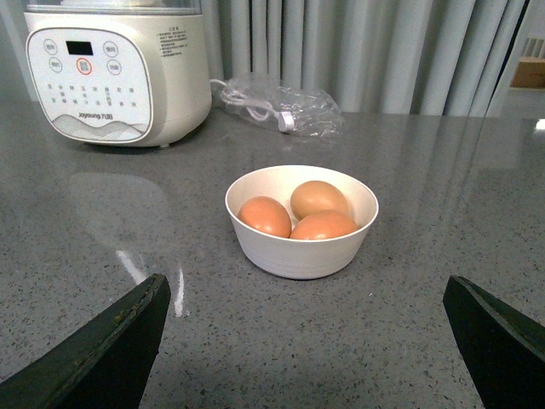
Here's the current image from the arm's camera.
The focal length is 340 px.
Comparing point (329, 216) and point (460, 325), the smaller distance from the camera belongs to point (460, 325).
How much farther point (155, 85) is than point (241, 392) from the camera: 0.219m.
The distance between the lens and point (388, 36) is 0.612m.
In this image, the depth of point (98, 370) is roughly 0.067m.
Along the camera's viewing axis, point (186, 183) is 0.384m out.
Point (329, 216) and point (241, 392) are 0.129m apart.
